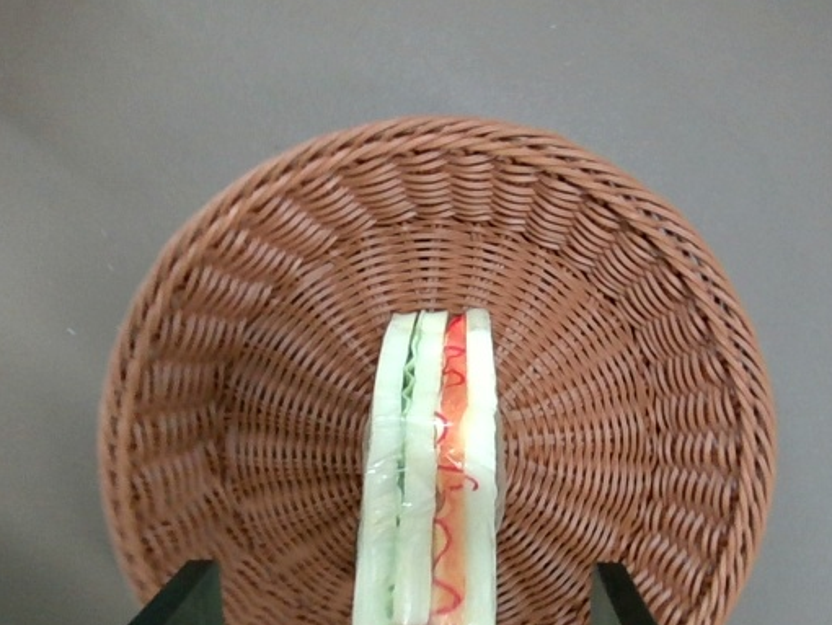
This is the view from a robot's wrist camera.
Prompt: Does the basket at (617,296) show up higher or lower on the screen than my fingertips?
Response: In the picture, the basket at (617,296) appears higher than the fingertips.

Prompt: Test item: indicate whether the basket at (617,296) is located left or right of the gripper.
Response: Easy: right.

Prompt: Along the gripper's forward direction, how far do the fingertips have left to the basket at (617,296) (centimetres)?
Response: Roughly 15.6 centimetres ahead of the tips.

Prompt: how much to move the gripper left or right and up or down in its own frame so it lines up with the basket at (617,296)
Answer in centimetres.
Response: Move the gripper 9.0 centimetres right and 6.3 centimetres up.

